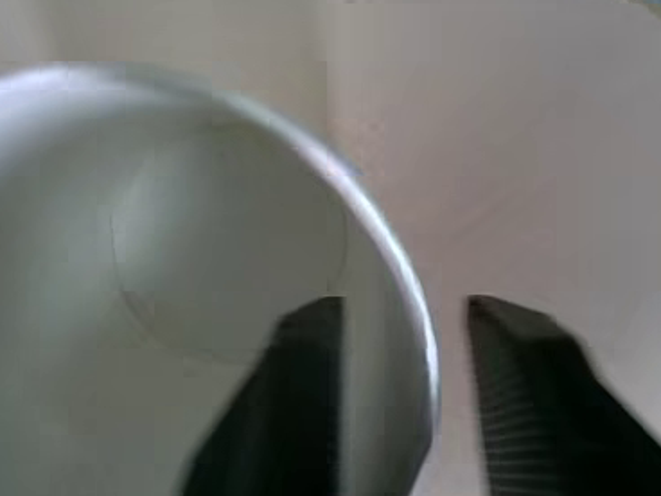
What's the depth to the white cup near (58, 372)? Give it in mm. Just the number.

115

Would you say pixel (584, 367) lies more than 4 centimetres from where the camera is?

yes

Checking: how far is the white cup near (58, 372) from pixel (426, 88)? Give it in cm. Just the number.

9.8

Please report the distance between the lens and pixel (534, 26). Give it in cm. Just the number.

15.9

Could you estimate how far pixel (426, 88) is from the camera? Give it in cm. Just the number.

16.1

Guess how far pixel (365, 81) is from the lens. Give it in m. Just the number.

0.161

